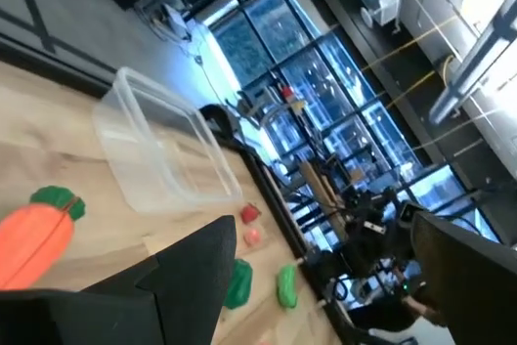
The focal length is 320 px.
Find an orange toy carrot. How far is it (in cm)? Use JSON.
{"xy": [28, 240], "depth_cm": 18.9}
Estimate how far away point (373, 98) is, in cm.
431.7
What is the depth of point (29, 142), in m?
0.267
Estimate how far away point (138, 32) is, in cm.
310.6
